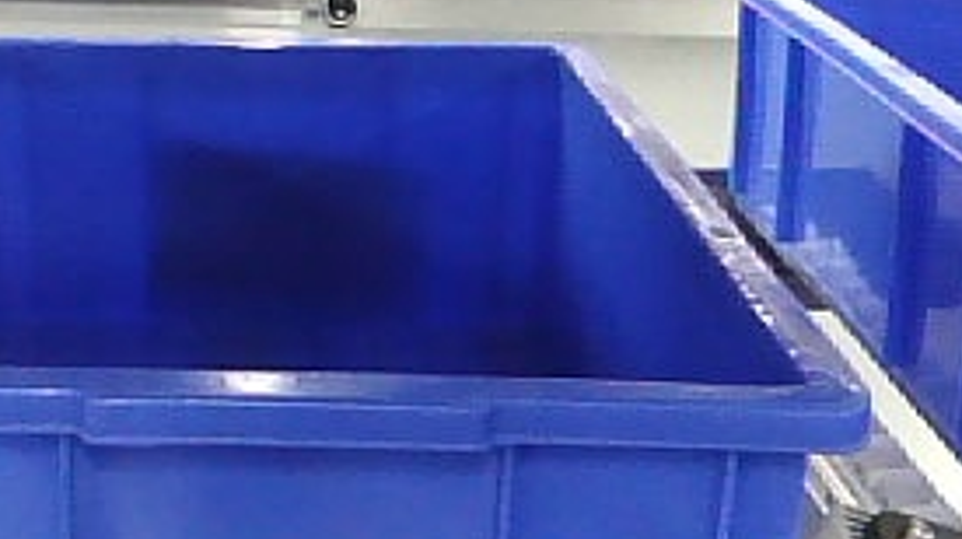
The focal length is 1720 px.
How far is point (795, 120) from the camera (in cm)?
107.2
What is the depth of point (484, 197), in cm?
97.1
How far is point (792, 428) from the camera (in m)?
0.51
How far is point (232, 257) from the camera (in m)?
0.99
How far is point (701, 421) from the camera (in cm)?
51.0
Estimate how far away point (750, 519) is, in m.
0.54
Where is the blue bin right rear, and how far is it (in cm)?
(900, 180), 90.4 cm
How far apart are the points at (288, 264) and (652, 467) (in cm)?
47.1
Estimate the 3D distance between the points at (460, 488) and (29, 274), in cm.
49.5
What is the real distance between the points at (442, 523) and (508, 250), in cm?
45.3
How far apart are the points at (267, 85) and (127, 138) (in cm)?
8.4
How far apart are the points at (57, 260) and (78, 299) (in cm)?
2.6
